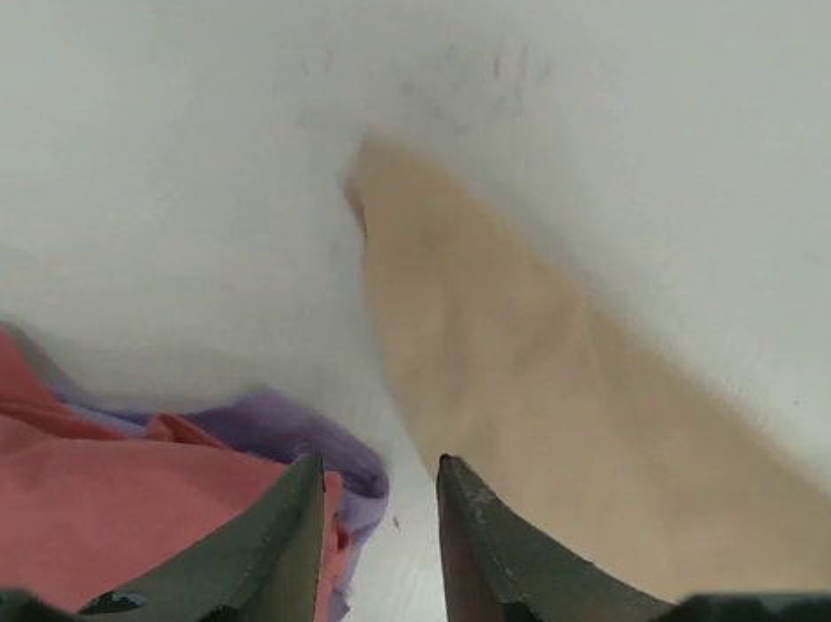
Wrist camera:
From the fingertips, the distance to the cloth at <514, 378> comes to 171 millimeters.
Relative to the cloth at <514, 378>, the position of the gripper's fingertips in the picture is lower.
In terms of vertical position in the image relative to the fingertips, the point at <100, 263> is further up.
